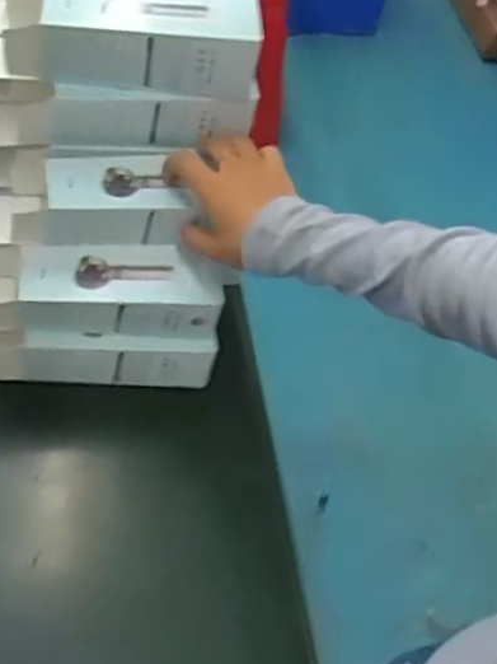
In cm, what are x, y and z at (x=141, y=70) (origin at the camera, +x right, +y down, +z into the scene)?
(-8.1, -19.9, 57.1)

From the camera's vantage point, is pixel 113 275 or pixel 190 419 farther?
pixel 190 419

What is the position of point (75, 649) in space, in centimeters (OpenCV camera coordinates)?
(-12.8, 23.0, 58.4)

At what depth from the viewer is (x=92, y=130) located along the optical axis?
610 mm

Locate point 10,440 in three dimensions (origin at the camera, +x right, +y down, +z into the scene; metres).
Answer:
(-0.198, 0.090, 0.640)

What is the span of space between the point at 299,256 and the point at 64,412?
0.887 ft

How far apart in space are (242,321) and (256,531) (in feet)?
0.593

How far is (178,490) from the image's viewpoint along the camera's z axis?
2.167 feet

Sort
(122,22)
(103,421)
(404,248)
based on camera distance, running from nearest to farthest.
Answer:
(404,248), (122,22), (103,421)

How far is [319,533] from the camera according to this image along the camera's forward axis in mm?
631

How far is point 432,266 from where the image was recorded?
47.3 centimetres

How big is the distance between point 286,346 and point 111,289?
0.160m

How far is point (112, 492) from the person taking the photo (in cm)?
64.8

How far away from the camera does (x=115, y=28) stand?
1.761ft

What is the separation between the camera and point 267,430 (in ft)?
2.251

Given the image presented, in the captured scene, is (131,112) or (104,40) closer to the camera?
(104,40)

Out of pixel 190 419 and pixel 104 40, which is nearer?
pixel 104 40

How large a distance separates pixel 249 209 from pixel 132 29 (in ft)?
0.509

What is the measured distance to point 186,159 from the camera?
0.571 metres

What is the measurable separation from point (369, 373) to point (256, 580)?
187 millimetres

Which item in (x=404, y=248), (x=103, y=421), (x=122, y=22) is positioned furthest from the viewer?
(x=103, y=421)

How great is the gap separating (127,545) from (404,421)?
23.9cm

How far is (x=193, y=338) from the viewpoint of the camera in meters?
0.660
